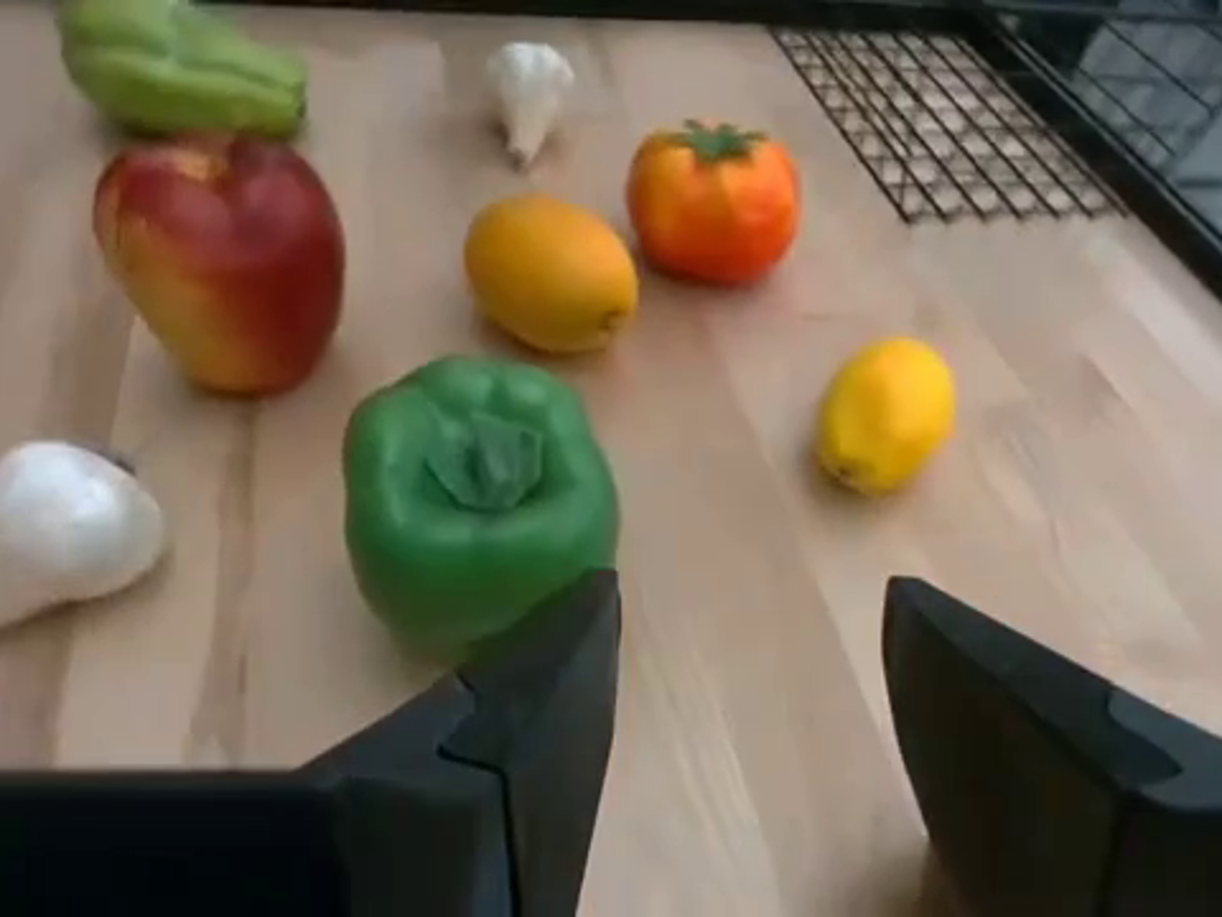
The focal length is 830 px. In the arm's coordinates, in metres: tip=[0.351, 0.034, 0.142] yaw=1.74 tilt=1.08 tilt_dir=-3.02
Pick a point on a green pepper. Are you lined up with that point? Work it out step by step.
Green pepper: pixel (479, 497)
Spot straight below the gripper: (667, 897)
Gap right in the picture ≈ -0.055 m
Gap up in the picture ≈ 0.074 m
Picture right, in the arm's axes = (cos(yaw), sin(yaw)) = (cos(1.74), sin(1.74)) = (-0.168, 0.986)
Picture up, in the arm's axes = (-sin(yaw), cos(yaw)) = (-0.986, -0.168)
Move = gap right × picture right + gap up × picture up = -0.055 × (-0.168, 0.986) + 0.074 × (-0.986, -0.168) = (-0.064, -0.067) m
Goal = tip + move = (0.351, 0.034) + (-0.064, -0.067) = (0.287, -0.033) m
Distance to move = √((-0.064)² + (-0.067)²) = 0.093 m
Lined up (within 0.02 m)? 0.093 ≥ 0.02, so no
